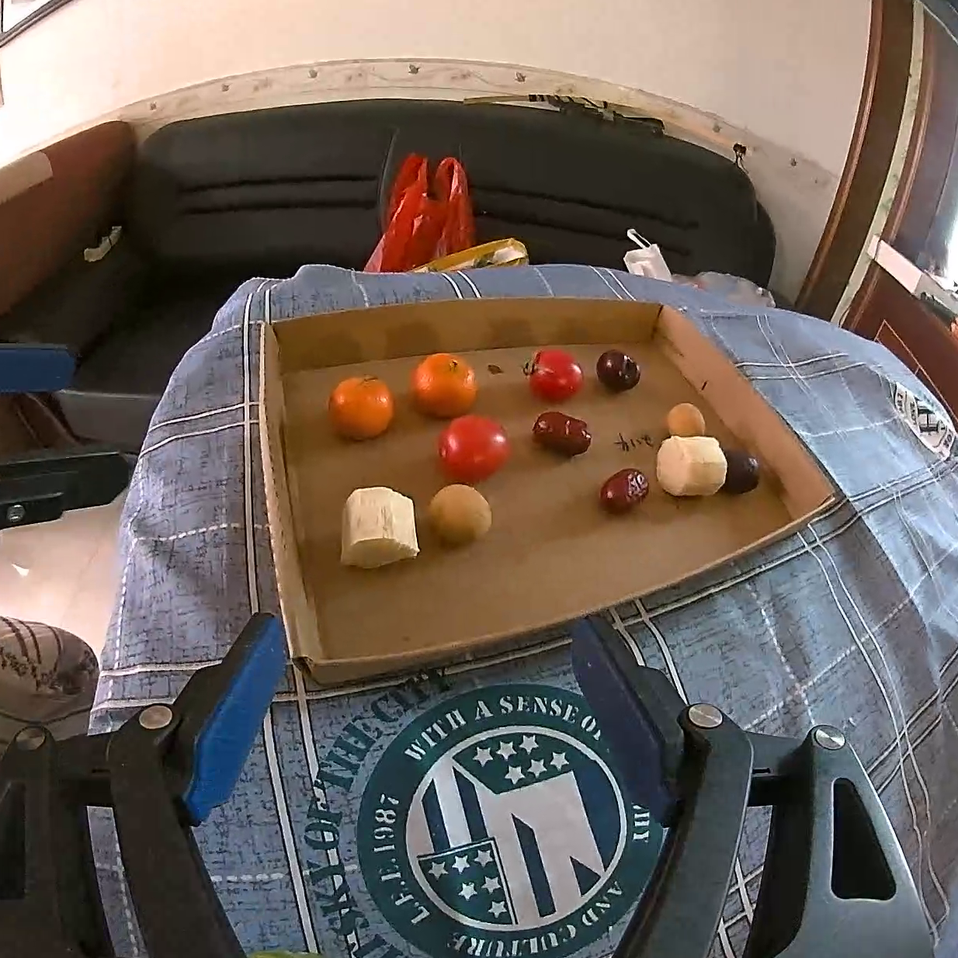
Determine whether the small tan fruit located at (459, 511) is narrower than 0.41 inches.
A) No
B) Yes
Answer: A)
What depth does the camera see the cardboard tray located at (553, 560) at?
A) 8 inches
B) 16 inches
C) 2 inches
D) 5 inches
Answer: A)
